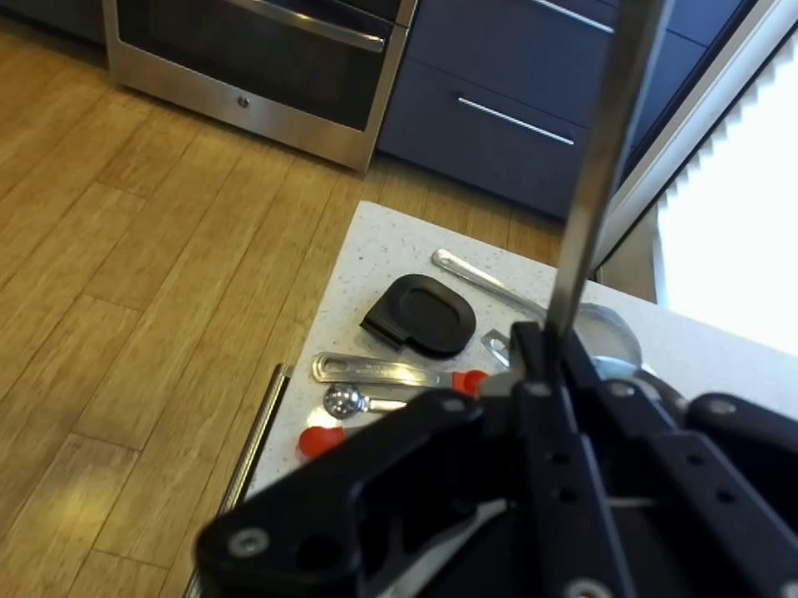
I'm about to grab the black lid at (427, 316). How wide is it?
6 cm
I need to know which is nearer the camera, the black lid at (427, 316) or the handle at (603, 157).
the handle
